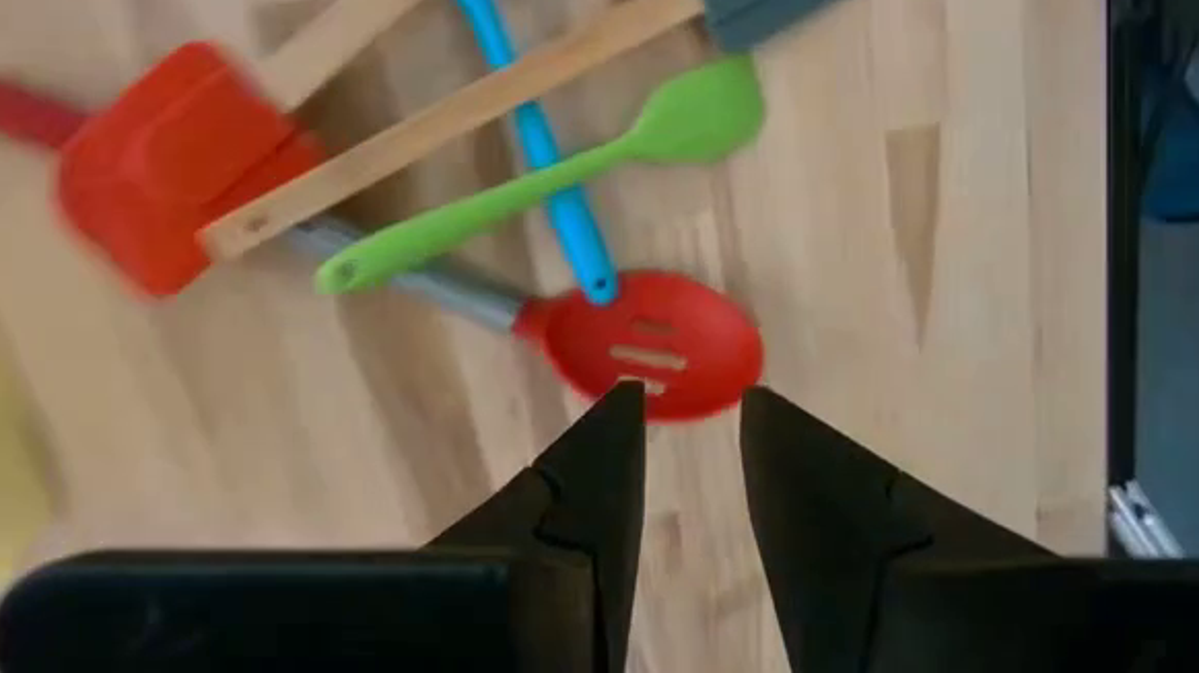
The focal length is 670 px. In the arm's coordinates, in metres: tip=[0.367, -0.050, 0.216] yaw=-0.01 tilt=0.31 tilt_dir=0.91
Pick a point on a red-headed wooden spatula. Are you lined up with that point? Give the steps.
Red-headed wooden spatula: pixel (176, 138)
Spot straight below the gripper: (584, 305)
Offset right in the picture ≈ -0.149 m
Offset up in the picture ≈ 0.067 m
Picture right, in the arm's axes = (cos(yaw), sin(yaw)) = (cos(-0.01), sin(-0.01)) = (1.000, -0.010)
Picture up, in the arm's axes = (-sin(yaw), cos(yaw)) = (0.010, 1.000)
Move = offset right × picture right + offset up × picture up = -0.149 × (1.000, -0.010) + 0.067 × (0.010, 1.000) = (-0.148, 0.068) m
Target = tip + move = (0.367, -0.050) + (-0.148, 0.068) = (0.219, 0.018) m
Distance to move = √((-0.148)² + 0.068²) = 0.163 m
Lined up (within 0.02 m)? 0.163 ≥ 0.02, so no
